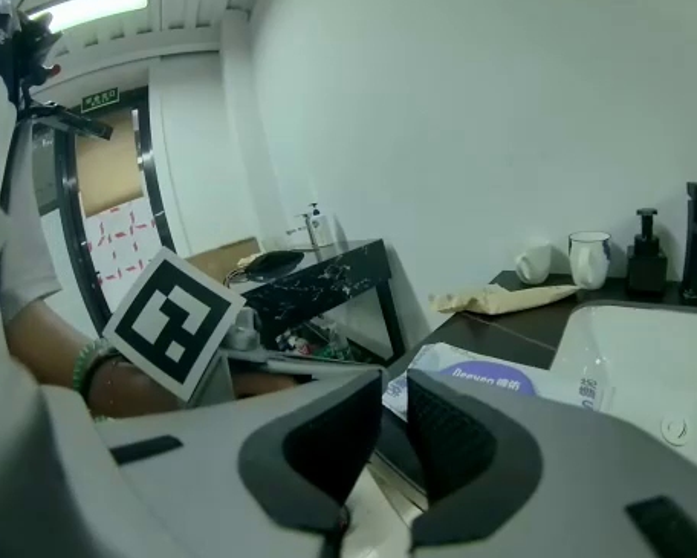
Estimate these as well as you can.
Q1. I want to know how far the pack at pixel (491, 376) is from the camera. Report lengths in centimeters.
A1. 19.0 centimeters.

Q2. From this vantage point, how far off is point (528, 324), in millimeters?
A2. 275 millimeters.

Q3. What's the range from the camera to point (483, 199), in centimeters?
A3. 44.4 centimeters.

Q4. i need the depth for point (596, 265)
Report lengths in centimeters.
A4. 24.2 centimeters.

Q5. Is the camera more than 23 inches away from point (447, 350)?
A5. No.

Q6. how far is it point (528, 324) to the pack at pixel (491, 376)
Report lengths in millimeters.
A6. 152 millimeters.

